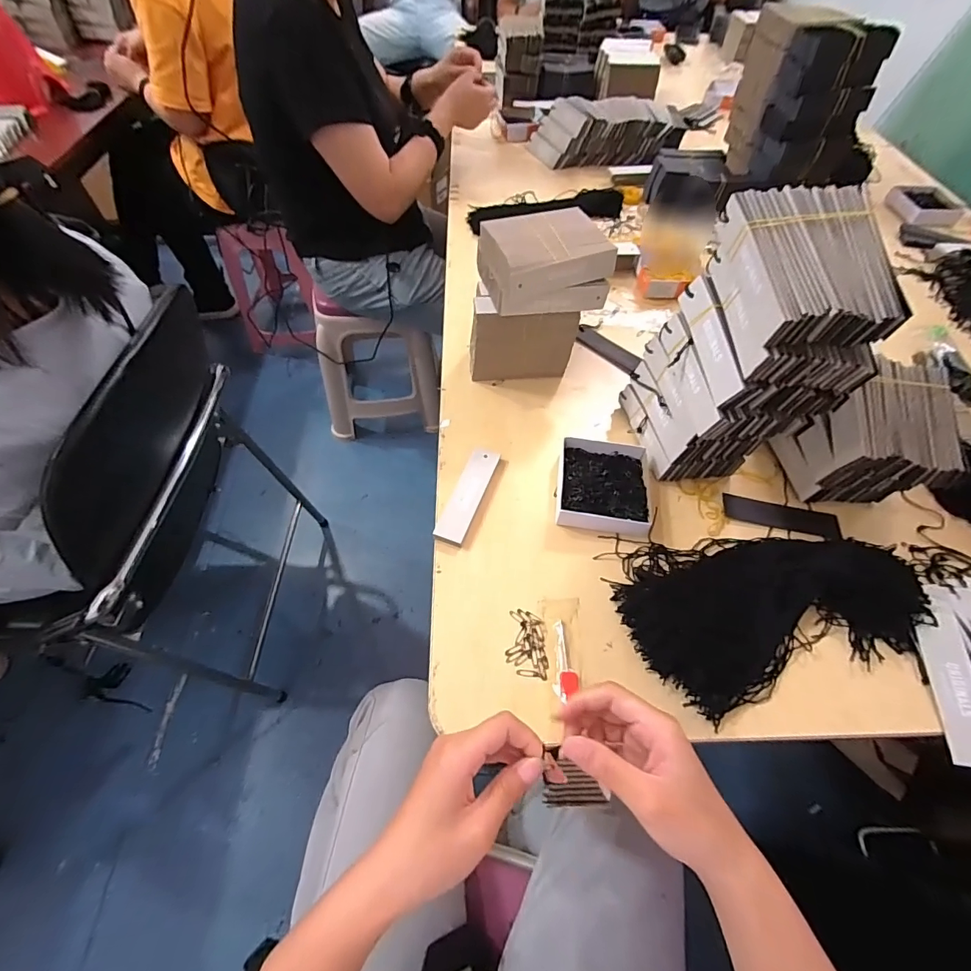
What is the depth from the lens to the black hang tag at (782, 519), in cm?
50.0
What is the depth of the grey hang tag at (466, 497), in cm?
49.5
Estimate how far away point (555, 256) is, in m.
0.494
